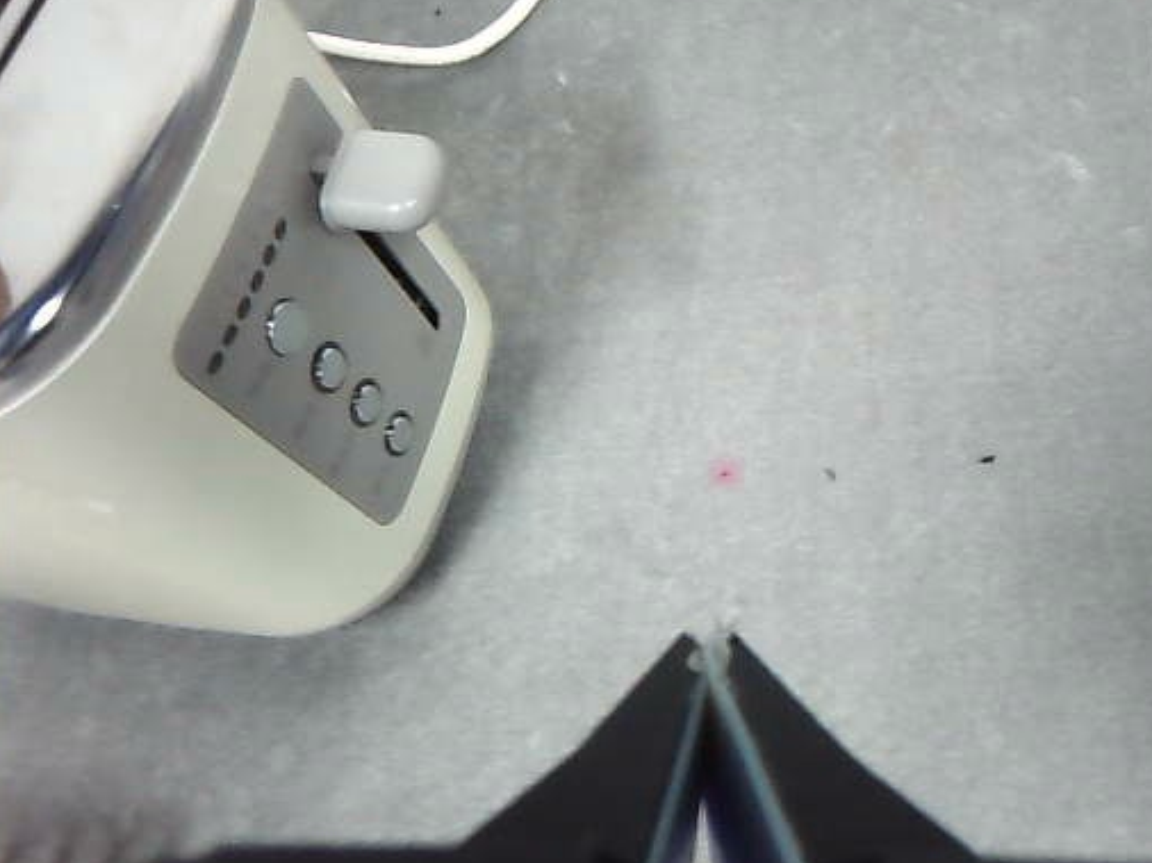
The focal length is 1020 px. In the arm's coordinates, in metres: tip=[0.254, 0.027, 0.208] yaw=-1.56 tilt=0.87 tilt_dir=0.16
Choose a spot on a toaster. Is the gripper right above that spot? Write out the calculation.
Toaster: pixel (235, 354)
Where the gripper would land: (834, 843)
Offset right in the picture: about -0.124 m
Offset up in the picture: about 0.091 m
Picture right, in the arm's axes = (cos(yaw), sin(yaw)) = (cos(-1.56), sin(-1.56)) = (0.011, -1.000)
Picture up, in the arm's axes = (-sin(yaw), cos(yaw)) = (1.000, 0.011)
Move = offset right * picture right + offset up * picture up = -0.124 * (0.011, -1.000) + 0.091 * (1.000, 0.011) = (0.090, 0.125) m
New position = tip + move = (0.254, 0.027) + (0.090, 0.125) = (0.344, 0.152) m
Length of the move = sqrt(0.090^2 + 0.125^2) = 0.154 m
Lined up (within 0.02 m)? 0.154 >= 0.02, so no
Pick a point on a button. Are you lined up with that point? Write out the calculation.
Button: pixel (285, 326)
Where the gripper would land: (834, 843)
Offset right in the picture: about -0.120 m
Offset up in the picture: about 0.105 m
Picture right, in the arm's axes = (cos(yaw), sin(yaw)) = (cos(-1.56), sin(-1.56)) = (0.011, -1.000)
Picture up, in the arm's axes = (-sin(yaw), cos(yaw)) = (1.000, 0.011)
Move = offset right * picture right + offset up * picture up = -0.120 * (0.011, -1.000) + 0.105 * (1.000, 0.011) = (0.104, 0.121) m
New position = tip + move = (0.254, 0.027) + (0.104, 0.121) = (0.358, 0.148) m
Length of the move = sqrt(0.104^2 + 0.121^2) = 0.160 m
Lined up (within 0.02 m)? 0.160 >= 0.02, so no
